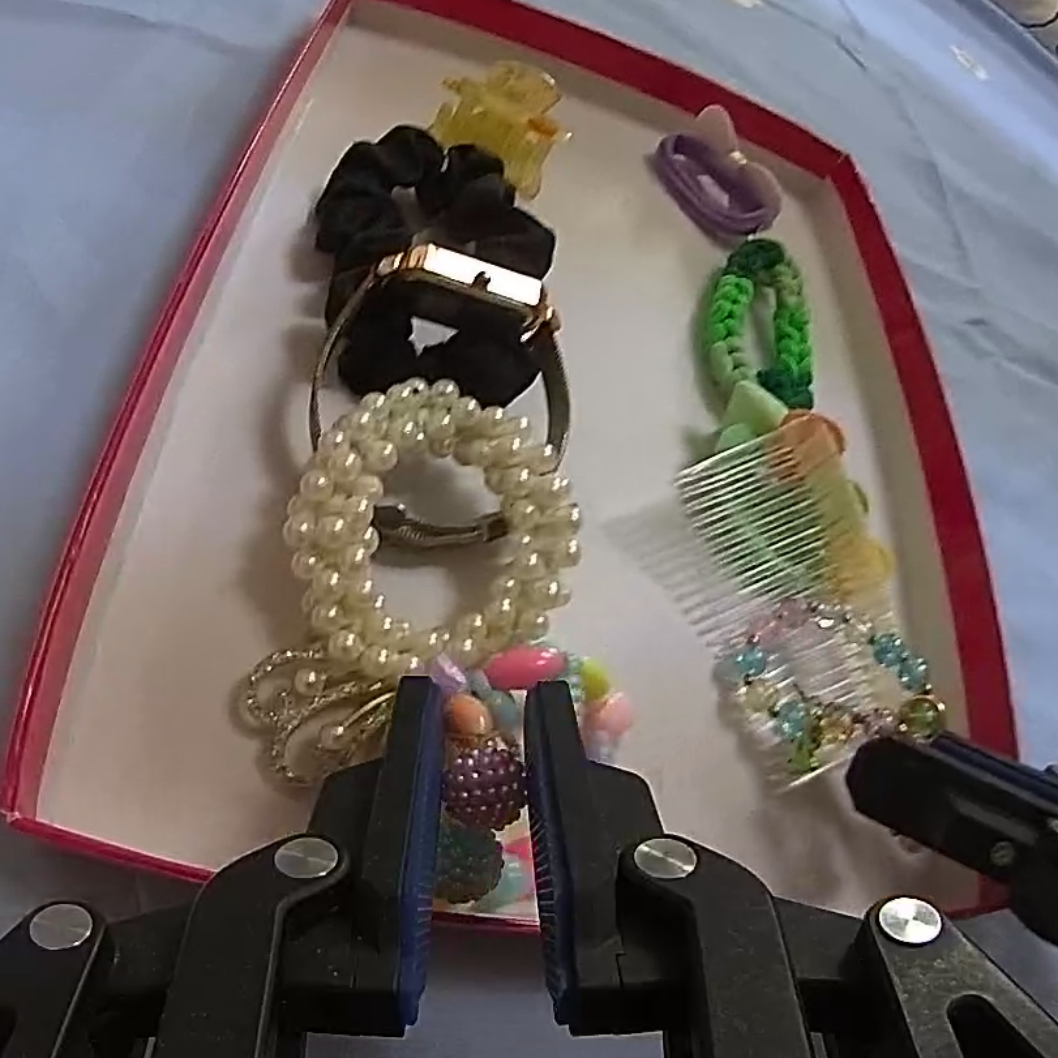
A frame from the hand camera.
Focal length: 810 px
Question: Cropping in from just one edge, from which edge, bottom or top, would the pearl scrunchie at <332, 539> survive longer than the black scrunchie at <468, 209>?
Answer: top

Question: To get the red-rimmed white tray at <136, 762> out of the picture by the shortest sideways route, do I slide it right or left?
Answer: left

